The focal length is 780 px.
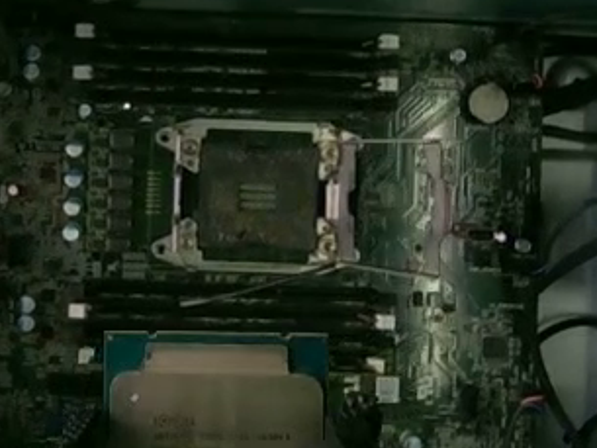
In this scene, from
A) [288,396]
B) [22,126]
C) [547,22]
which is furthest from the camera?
[547,22]

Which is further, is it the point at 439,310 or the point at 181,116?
the point at 439,310

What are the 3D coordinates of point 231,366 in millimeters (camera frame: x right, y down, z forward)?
(-14, 29, 160)

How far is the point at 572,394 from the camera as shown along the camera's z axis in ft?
1.440

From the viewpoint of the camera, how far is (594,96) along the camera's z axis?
1.401 ft

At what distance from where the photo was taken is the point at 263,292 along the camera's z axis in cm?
39.4

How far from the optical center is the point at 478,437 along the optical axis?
0.420 meters

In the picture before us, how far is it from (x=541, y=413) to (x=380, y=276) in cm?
10.4

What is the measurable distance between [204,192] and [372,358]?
0.114 metres

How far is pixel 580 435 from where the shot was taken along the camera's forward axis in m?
0.417

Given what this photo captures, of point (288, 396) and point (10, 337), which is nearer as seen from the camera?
point (288, 396)

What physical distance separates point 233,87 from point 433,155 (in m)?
0.106

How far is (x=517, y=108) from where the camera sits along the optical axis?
410mm

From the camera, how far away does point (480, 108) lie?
1.316 feet

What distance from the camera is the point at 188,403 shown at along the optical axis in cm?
15.7

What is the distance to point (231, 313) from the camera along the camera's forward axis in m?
0.393

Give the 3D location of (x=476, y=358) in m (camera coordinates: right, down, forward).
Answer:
(0.087, 0.066, 0.417)

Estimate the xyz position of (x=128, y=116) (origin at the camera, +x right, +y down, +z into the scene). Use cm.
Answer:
(-8.4, -5.3, 37.6)

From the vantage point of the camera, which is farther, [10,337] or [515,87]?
[515,87]

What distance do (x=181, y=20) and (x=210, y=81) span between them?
34mm

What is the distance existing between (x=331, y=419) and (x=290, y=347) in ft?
0.061

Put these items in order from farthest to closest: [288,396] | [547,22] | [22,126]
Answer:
[547,22] > [22,126] > [288,396]

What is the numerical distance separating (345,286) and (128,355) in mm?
245
